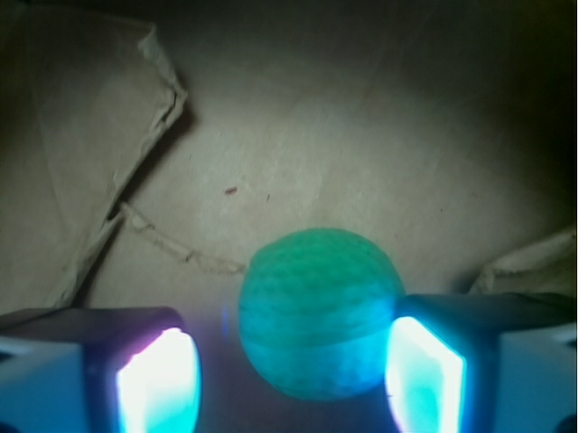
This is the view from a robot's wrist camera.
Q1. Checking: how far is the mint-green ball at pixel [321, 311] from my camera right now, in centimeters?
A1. about 7.4 cm

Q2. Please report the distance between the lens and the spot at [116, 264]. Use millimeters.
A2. about 91 mm

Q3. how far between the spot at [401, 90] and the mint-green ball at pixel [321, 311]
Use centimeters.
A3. about 7.1 cm

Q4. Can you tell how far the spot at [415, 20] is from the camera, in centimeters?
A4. about 7.9 cm

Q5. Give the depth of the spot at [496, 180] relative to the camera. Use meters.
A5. about 0.087 m

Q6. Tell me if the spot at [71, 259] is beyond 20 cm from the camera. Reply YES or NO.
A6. NO

